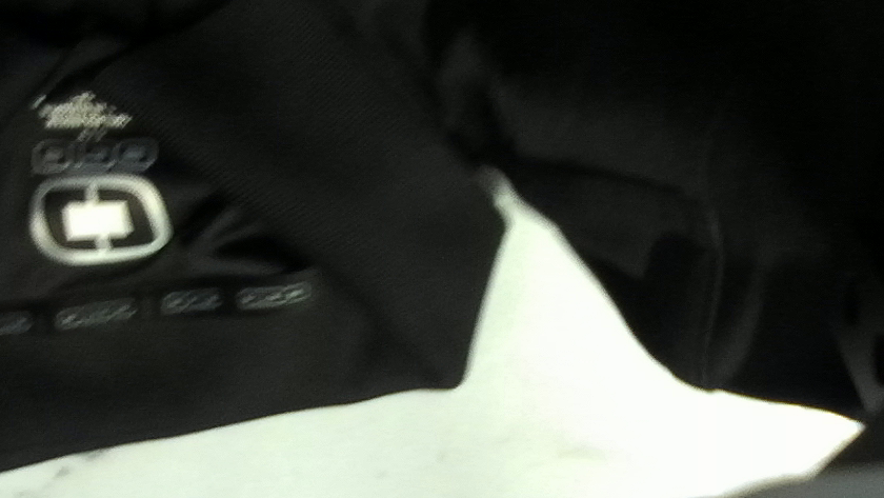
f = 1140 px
### Depth to the small logo at <99, 214>, please.
30.0cm

### Along its longest axis, how long is the small logo at <99, 214>?
3.8cm

